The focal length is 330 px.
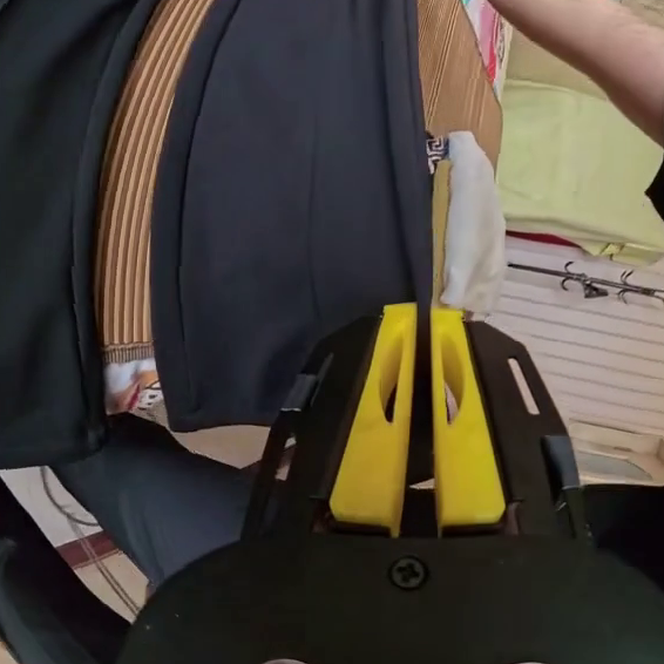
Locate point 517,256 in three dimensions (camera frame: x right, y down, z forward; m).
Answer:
(1.296, -0.543, 2.030)

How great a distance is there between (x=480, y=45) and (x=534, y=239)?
5.410 feet

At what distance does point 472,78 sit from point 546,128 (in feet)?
4.629

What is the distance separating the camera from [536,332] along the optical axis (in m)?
2.101

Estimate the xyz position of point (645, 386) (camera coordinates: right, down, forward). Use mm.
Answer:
(2304, 462, 1686)

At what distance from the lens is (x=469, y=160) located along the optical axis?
1.671 feet

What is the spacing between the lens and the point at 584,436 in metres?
1.982

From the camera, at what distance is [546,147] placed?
5.027 feet

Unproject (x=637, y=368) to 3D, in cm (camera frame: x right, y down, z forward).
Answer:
(221.7, 31.5, 171.0)

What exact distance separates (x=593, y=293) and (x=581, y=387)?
75.7 cm

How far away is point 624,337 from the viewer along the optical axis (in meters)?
1.738

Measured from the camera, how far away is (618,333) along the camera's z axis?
1.757 m

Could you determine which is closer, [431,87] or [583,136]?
[431,87]

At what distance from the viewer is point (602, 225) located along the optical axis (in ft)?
4.876

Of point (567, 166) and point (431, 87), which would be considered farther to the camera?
point (567, 166)

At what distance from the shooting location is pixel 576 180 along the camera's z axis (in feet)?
4.896

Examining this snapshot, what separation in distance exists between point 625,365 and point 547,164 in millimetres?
1600

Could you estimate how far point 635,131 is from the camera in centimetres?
123.3

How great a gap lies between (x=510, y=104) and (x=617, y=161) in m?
0.799

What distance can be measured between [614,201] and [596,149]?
36.0cm
